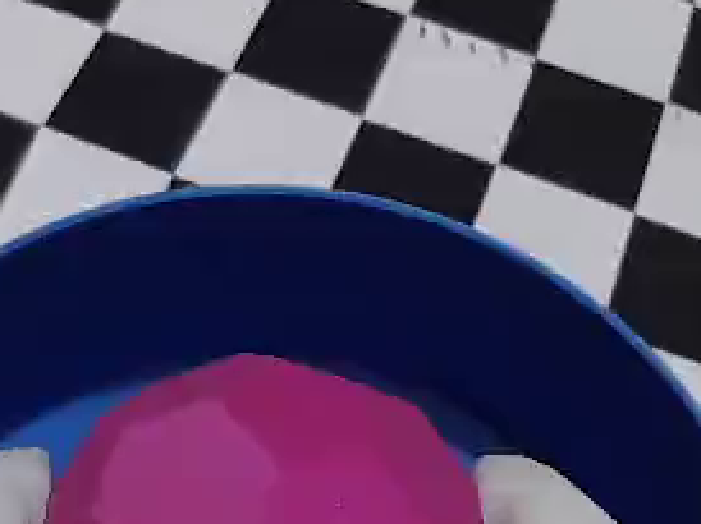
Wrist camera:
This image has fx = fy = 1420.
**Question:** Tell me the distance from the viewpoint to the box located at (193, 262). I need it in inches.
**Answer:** About 6.0 in.

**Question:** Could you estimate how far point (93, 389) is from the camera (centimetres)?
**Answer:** 17.1 cm.

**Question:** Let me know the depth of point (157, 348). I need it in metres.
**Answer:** The camera is 0.169 m from point (157, 348).

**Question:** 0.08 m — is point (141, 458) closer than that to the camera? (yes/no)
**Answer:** no

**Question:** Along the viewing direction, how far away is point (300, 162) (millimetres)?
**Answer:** 191 mm or so.

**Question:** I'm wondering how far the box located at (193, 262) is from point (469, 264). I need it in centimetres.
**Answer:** ~3.0 cm

